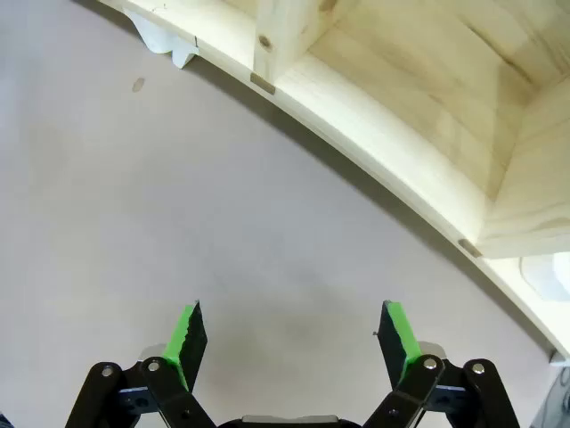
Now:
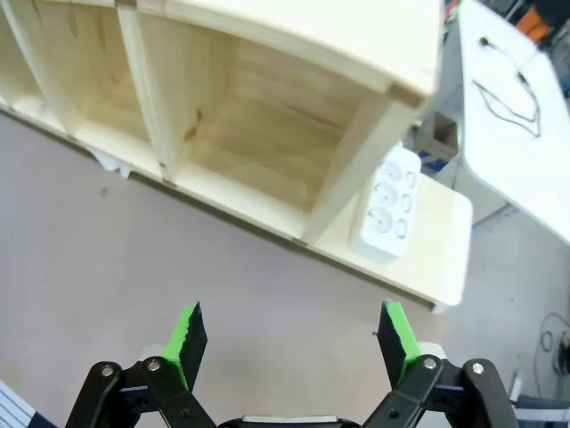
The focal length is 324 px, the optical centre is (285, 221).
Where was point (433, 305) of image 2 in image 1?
[555, 354]
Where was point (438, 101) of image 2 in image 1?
hidden
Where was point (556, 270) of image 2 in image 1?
out of view
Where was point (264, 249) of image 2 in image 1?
[389, 234]
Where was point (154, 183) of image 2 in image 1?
[228, 81]
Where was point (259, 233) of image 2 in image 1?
[387, 206]
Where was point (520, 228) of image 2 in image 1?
out of view
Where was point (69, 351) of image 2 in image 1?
[41, 335]
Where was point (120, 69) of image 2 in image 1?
out of view
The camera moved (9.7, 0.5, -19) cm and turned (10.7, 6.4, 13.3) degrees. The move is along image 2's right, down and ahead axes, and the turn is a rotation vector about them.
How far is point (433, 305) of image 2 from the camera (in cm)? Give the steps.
In image 1: (555, 354)
Lens distortion: too large to triangulate
Depth ≈ 47.5 cm
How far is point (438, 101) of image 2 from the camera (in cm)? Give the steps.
In image 1: hidden, so can't triangulate
Depth ≈ 186.9 cm
